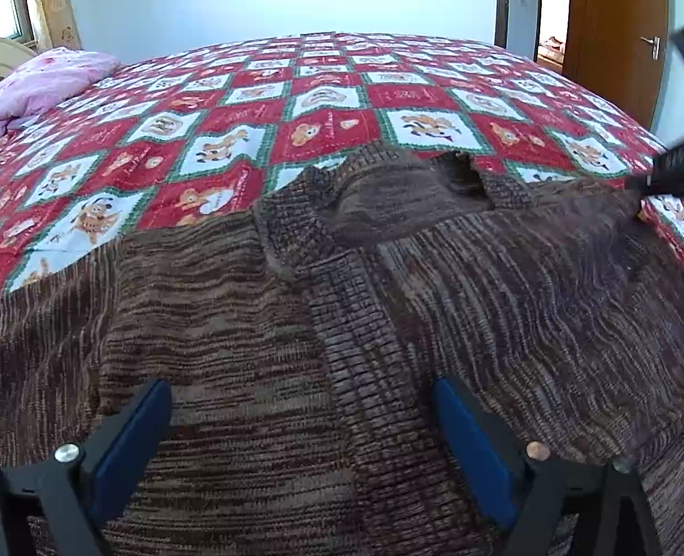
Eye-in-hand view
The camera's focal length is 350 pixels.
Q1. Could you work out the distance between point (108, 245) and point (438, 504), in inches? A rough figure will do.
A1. 8 in.

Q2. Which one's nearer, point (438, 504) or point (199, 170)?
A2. Point (438, 504).

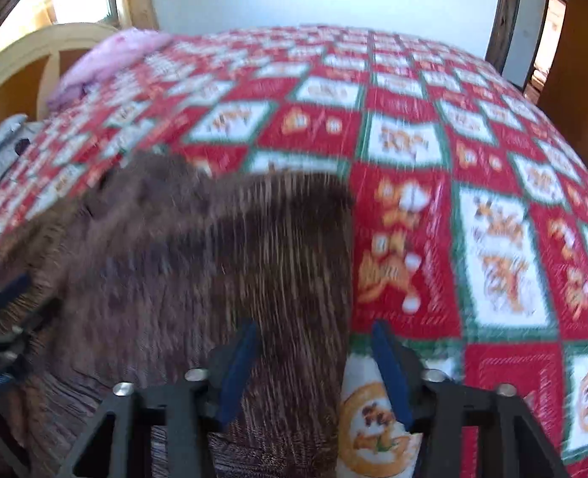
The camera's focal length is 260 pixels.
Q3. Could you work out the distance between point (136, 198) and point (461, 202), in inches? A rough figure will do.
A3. 11 in.

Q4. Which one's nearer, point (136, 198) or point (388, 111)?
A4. Point (136, 198).

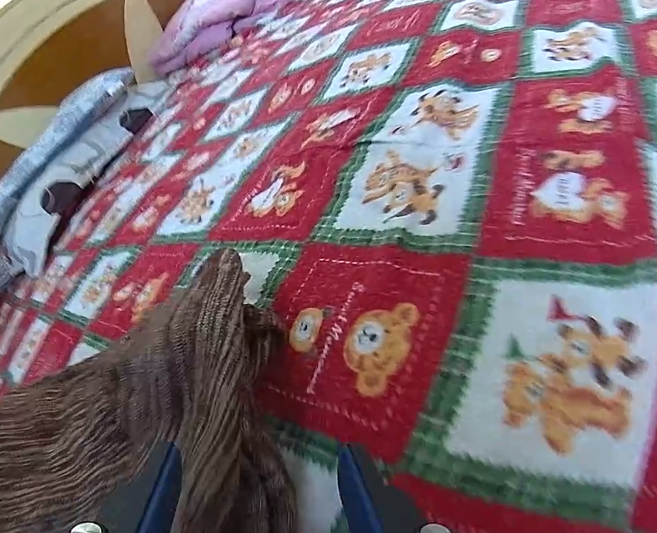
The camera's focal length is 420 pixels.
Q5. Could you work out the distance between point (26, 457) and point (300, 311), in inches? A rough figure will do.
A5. 7 in.

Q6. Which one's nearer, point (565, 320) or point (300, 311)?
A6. Point (565, 320).

